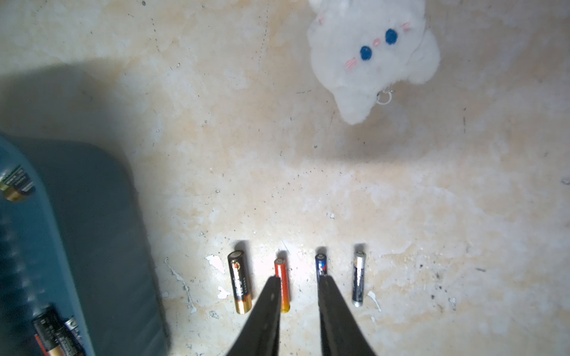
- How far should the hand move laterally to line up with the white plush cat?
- Right by 4.2 cm.
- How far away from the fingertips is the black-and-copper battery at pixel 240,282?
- About 9.4 cm.
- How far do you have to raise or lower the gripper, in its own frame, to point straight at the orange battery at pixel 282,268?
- Down by 5.3 cm.
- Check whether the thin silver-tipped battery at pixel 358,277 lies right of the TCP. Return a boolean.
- True
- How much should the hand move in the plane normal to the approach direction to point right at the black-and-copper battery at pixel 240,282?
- Left by 4.7 cm, then down by 6.3 cm.
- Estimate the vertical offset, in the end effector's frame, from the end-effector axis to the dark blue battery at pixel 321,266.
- Down by 4.8 cm.
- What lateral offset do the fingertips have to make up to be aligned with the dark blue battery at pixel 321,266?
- Right by 2.1 cm.
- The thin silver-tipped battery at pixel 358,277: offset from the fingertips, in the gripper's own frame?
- Right by 5.1 cm, then down by 5.5 cm, then forward by 5.0 cm.
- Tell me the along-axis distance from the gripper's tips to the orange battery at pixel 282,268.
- About 5.6 cm.
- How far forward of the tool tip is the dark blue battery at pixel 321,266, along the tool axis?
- About 5.4 cm.
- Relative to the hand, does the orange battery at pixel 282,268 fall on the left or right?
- Left.
